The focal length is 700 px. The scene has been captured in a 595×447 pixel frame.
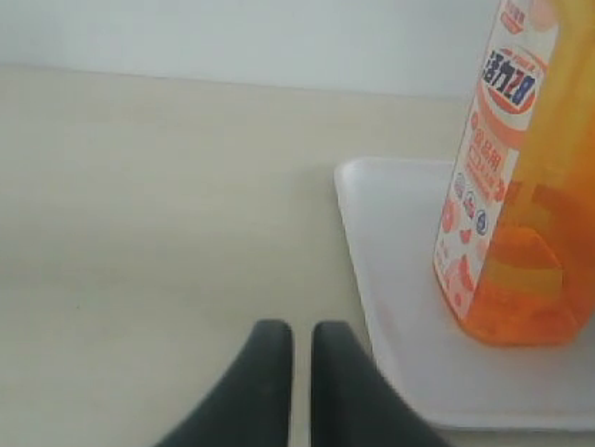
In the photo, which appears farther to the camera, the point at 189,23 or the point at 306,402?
the point at 189,23

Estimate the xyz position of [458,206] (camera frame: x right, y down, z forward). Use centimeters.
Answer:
(9.3, -1.0, 40.4)

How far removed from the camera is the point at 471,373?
37.4 cm

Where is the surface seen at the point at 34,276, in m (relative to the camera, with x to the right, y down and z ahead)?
(-0.148, 0.030, 0.402)

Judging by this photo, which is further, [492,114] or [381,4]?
[381,4]

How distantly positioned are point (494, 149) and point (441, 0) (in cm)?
31.1

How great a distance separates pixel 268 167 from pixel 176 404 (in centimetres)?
24.2

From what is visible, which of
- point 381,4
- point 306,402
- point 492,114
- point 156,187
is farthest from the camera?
point 381,4

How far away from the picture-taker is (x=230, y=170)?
52.6 centimetres

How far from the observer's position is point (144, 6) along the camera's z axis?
61.3 centimetres

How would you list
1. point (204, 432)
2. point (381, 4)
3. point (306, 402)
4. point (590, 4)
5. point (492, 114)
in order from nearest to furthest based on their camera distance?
point (204, 432)
point (306, 402)
point (590, 4)
point (492, 114)
point (381, 4)

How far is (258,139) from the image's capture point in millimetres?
576

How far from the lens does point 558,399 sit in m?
0.365

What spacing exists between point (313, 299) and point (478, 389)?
104 mm

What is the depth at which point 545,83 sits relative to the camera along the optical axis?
31.3 centimetres

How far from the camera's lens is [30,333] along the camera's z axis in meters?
0.364

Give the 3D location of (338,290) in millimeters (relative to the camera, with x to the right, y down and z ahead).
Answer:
(25, 40, 419)

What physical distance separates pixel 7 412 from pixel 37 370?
0.086 ft

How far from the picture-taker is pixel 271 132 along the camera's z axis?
589 mm

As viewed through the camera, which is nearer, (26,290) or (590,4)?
(590,4)

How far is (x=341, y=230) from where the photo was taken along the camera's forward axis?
474 mm

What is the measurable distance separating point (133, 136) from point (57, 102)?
0.284ft

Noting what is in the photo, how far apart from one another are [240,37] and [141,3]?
0.089 metres
